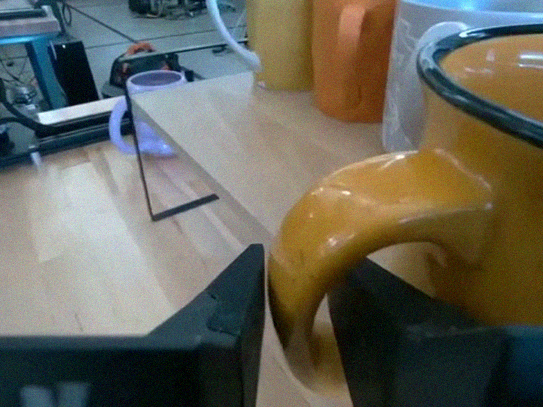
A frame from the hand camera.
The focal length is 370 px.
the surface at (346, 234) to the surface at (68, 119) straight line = 66.5 cm
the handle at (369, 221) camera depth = 7.9 cm
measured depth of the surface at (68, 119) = 61.5 cm
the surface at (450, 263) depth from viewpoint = 9.1 cm
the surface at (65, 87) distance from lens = 209.4 cm
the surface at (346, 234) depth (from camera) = 8.0 cm
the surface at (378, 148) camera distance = 25.6 cm
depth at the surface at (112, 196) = 47.3 cm
